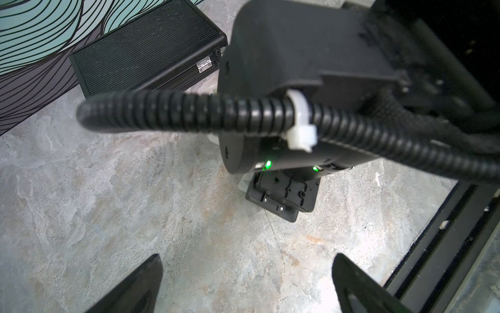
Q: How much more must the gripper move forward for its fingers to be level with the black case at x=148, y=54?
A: Approx. 350 millimetres.
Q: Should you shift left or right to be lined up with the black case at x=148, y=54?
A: The answer is left.
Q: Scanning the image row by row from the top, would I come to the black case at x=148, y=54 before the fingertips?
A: Yes.
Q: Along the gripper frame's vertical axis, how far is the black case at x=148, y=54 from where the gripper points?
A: Target offset 105 millimetres up.
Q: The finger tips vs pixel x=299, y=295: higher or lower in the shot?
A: The finger tips are higher in the shot.
